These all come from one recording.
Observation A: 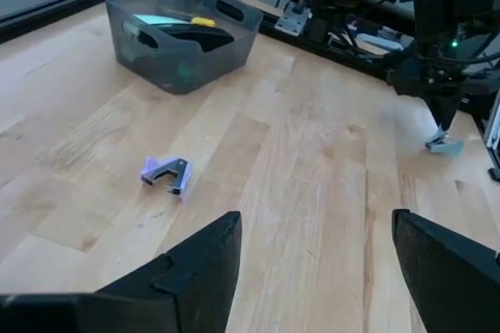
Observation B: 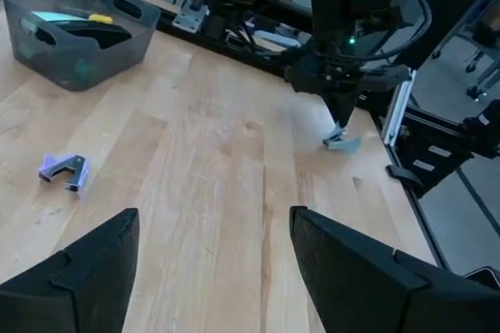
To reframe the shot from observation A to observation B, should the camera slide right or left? Right.
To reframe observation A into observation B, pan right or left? Right.
